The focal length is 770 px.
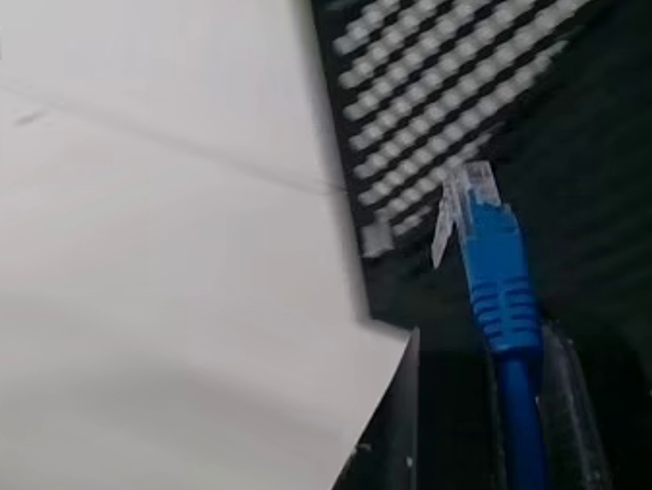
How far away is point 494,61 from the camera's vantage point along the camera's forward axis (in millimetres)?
195

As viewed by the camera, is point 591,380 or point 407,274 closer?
point 591,380

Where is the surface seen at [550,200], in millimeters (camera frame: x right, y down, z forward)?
(64, -13, 214)

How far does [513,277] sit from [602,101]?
117 mm

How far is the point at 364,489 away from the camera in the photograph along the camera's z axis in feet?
0.212

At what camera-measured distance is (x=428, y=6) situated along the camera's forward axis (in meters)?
0.196

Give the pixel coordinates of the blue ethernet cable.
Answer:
[498, 279]

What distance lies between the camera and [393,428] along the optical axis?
0.223ft

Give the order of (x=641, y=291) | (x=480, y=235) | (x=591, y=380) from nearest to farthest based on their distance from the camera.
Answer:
1. (x=591, y=380)
2. (x=480, y=235)
3. (x=641, y=291)

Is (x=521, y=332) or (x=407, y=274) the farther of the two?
(x=407, y=274)

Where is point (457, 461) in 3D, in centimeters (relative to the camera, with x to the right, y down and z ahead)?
(1.1, 1.8, 6.2)

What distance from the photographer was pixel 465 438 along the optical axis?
0.064 m

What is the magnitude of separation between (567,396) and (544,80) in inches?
5.46

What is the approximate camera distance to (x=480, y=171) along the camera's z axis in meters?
0.109

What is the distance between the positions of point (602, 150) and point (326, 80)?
3.33 inches

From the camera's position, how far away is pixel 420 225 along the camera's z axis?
24.9cm

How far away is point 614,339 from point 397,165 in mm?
167

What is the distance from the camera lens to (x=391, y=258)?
10.53 inches
